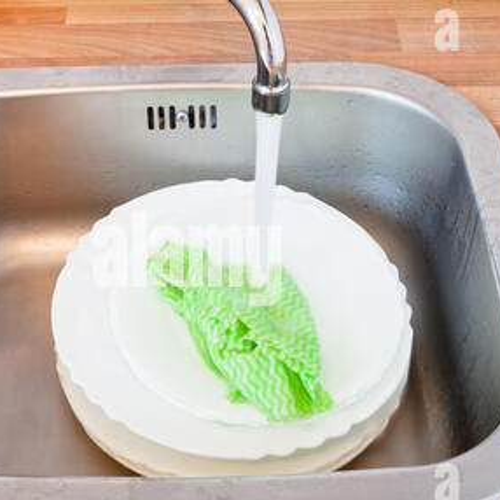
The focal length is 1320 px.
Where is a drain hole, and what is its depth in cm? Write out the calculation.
Position in the image: (180, 116)
Edges: (147, 118), (215, 116)
Size in the image = √((215 − 147)² + (118 − 116)²) = 68 px
Physical size ≈ 5.5 cm
Depth = focal length × physical size / size in the image = 1320 × 5.5 / 68 = 106.8 cm
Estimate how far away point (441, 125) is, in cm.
101.8
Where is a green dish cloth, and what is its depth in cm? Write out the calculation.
Position in the image: (247, 331)
Edges: (163, 245), (326, 409)
Size in the image = √((326 − 163)² + (409 − 245)²) = 231 px
Physical size ≈ 15.9 cm
Depth = focal length × physical size / size in the image = 1320 × 15.9 / 231 = 90.9 cm
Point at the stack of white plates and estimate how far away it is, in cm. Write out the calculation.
Position in the image: (168, 369)
Edges: (56, 334), (409, 341)
Size in the image = √((409 − 56)² + (341 − 334)²) = 353 px
Physical size ≈ 25.3 cm
Depth = focal length × physical size / size in the image = 1320 × 25.3 / 353 = 94.6 cm
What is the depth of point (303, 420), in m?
0.892
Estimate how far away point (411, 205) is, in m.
1.085
